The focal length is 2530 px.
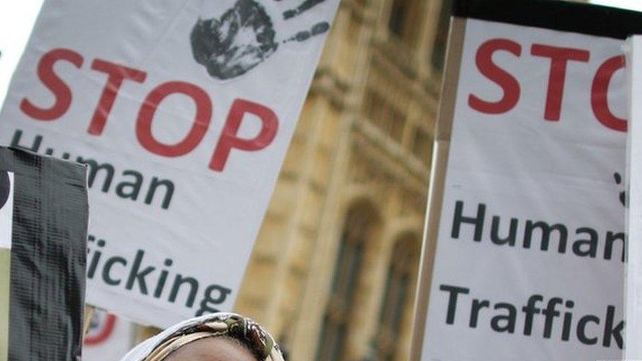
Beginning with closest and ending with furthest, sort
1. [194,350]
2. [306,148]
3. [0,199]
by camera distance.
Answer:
[194,350], [0,199], [306,148]

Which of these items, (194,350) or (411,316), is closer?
(194,350)

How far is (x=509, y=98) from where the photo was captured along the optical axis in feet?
26.9

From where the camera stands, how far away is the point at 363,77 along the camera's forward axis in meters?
68.7

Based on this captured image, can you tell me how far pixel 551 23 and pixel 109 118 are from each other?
153 cm

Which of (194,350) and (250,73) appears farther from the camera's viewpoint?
(250,73)

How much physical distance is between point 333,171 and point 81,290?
62.0 metres

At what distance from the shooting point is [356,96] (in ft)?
227

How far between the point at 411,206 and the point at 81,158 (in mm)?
66205

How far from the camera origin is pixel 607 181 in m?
8.05

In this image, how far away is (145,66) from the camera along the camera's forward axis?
8802 mm

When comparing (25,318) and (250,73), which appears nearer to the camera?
(25,318)

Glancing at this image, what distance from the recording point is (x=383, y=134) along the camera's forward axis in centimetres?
7181

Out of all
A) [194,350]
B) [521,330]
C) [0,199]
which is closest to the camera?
[194,350]

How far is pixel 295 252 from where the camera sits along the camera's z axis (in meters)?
62.2

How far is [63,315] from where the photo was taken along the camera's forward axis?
4.39 m

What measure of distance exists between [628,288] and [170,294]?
2.22 meters

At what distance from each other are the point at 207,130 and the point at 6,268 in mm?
4027

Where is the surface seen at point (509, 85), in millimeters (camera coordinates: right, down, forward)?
(615, -310, 8242)

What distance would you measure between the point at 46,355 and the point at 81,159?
13.5 feet

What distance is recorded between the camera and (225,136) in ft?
28.0

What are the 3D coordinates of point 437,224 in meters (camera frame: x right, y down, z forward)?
(0.36, 0.14, 7.79)

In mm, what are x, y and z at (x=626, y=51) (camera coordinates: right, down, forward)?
(941, -397, 7799)
